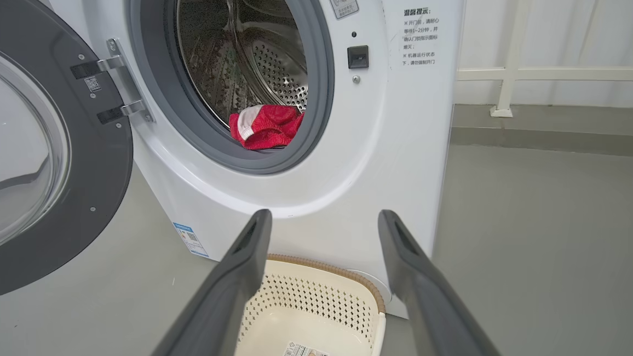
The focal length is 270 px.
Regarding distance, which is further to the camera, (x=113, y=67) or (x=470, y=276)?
(x=470, y=276)

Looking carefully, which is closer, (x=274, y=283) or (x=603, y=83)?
(x=274, y=283)

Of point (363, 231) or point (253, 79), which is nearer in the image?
point (363, 231)

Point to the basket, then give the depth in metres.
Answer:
(317, 300), 0.514 metres

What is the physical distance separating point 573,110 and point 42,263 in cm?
148.2

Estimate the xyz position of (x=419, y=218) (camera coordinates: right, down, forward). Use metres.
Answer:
(0.132, 0.052, 0.346)

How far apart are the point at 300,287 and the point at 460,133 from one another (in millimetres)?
788

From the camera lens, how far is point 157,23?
0.40 m

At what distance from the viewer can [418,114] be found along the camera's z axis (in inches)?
10.74

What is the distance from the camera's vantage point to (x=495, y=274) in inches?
21.68

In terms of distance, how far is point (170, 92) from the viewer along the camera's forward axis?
1.463 ft

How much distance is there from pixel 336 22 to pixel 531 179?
79.6 cm

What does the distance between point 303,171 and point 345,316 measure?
286mm

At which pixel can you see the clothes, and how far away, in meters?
[264,127], 0.481 meters

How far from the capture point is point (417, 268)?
7.3cm

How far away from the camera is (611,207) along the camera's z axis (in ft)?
2.09

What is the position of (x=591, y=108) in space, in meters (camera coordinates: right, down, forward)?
(0.971, -0.245, 0.905)

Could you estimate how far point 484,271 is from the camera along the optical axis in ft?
1.84

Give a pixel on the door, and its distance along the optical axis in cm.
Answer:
(103, 158), 43.5 cm

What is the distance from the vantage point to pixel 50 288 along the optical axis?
711mm
